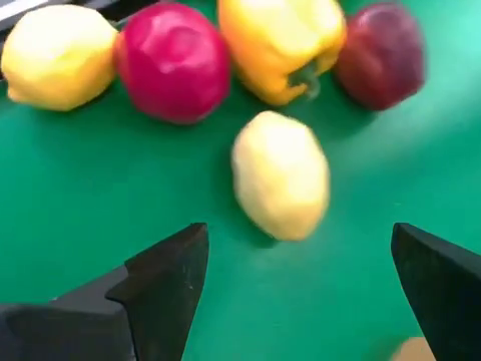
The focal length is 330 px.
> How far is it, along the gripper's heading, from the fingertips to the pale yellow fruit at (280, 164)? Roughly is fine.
That'd be 3 inches.
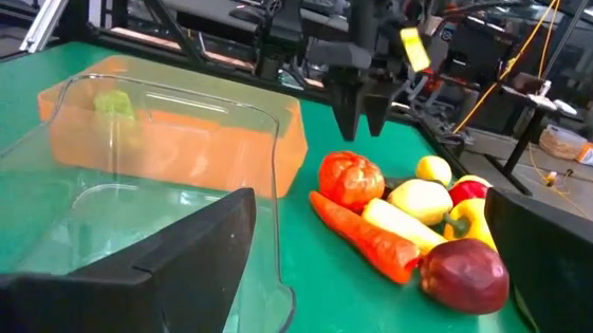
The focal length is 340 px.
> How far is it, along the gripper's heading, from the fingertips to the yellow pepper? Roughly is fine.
That'd be 9 inches.
